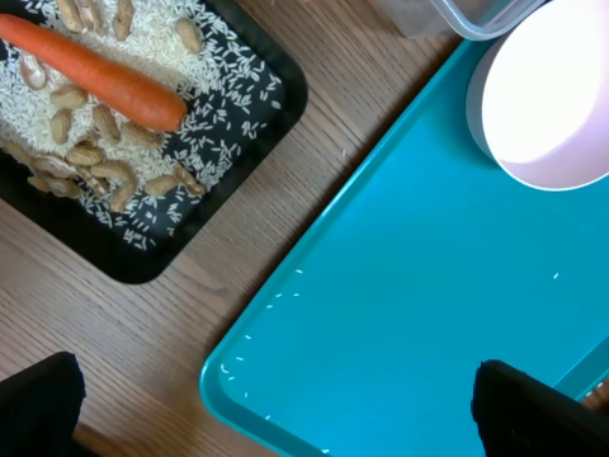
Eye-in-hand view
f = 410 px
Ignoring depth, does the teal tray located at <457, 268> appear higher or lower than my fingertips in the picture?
higher
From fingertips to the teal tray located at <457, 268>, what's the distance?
28.5 centimetres
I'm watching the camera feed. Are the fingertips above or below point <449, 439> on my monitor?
above
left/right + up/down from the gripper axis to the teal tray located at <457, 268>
14.7 centimetres to the right; 10.6 centimetres down
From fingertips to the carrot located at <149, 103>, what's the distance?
21.5 centimetres
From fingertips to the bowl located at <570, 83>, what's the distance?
31.3 centimetres
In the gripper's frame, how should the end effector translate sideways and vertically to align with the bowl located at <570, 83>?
20.5 centimetres to the right; 3.8 centimetres up
